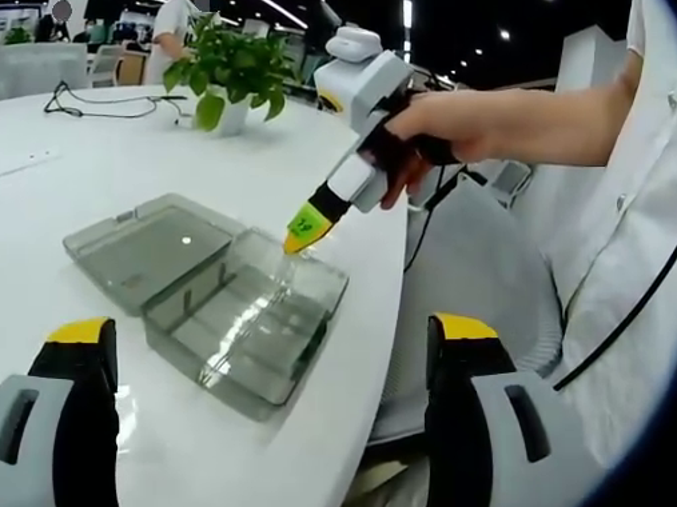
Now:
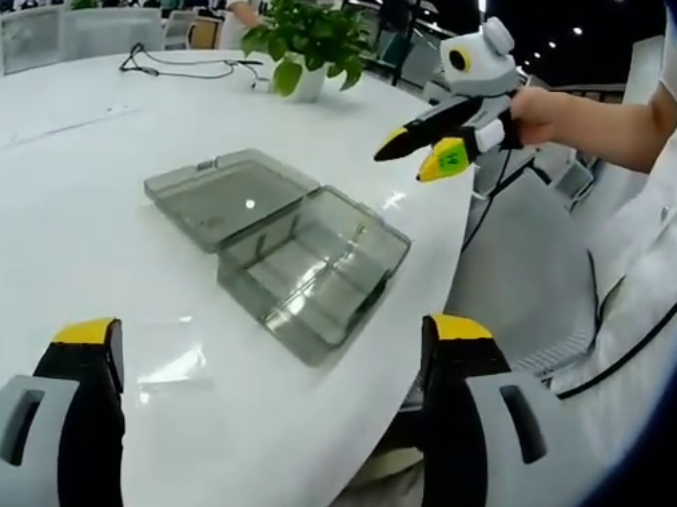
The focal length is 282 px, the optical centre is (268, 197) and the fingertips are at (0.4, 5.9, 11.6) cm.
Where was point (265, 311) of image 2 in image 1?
[199, 374]
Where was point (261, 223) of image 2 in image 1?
[184, 279]
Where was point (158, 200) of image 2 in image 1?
[78, 260]
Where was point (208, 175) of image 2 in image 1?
[129, 227]
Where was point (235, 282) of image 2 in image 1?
[164, 344]
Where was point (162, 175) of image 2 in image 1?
[81, 231]
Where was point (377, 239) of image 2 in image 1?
[311, 278]
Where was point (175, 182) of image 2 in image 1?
[95, 237]
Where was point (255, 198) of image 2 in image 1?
[180, 247]
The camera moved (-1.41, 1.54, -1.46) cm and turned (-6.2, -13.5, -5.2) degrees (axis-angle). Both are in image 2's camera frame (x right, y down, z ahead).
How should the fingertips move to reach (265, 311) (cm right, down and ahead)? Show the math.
In image 1: (199, 374)
Lens distortion: too large to triangulate
Estimated depth ≈ 19.1 cm
Right of the camera ≈ -0.3 cm
Down from the camera ≈ 8.2 cm
From the fingertips = (right, down, depth) - fingertips = (-0.3, 8.2, 19.1) - (0.4, 5.9, 11.6) = (-0.7, 2.3, 7.5) cm
Would the fingertips close on that exact spot? no
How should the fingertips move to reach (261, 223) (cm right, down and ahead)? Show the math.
In image 1: (184, 279)
Lens distortion: too large to triangulate
Estimated depth ≈ 24.2 cm
Right of the camera = (x - centre x) * depth / focal length = (261 - 268) * 24.2 / 282 = -0.6 cm
Down from the camera = (y - centre y) * depth / focal length = (223 - 197) * 24.2 / 282 = 2.2 cm
From the fingertips = (right, down, depth) - fingertips = (-0.6, 2.2, 24.2) - (0.4, 5.9, 11.6) = (-1.0, -3.7, 12.6) cm
Would the fingertips close on that exact spot? no
